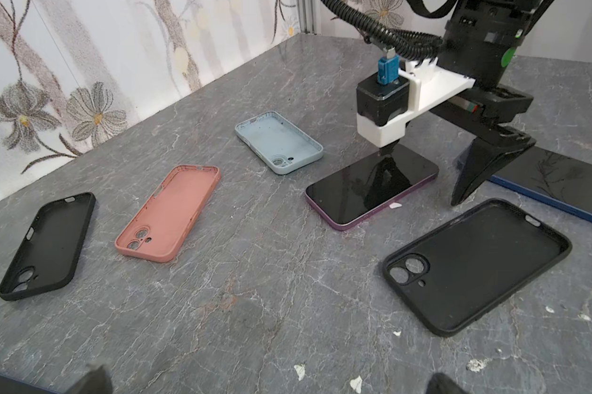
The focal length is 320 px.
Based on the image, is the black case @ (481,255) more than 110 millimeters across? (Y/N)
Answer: N.
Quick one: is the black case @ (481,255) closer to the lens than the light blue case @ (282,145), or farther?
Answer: Closer.
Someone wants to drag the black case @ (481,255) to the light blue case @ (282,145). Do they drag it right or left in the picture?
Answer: Left.
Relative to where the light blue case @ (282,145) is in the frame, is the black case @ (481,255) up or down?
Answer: Down.
